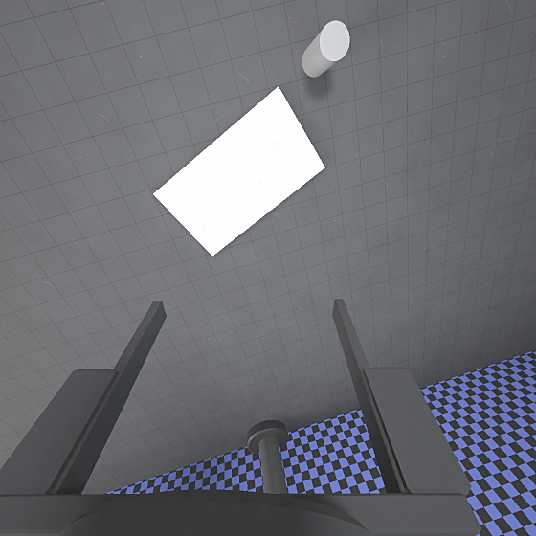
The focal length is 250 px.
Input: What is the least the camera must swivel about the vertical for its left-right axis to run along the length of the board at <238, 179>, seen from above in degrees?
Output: 37 degrees.
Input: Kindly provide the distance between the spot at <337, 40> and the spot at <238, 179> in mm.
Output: 167 millimeters.
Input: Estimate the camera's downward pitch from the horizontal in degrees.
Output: 64 degrees.
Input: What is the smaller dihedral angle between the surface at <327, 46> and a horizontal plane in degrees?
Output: 0 degrees.
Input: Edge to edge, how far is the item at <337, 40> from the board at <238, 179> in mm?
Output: 36 millimeters.
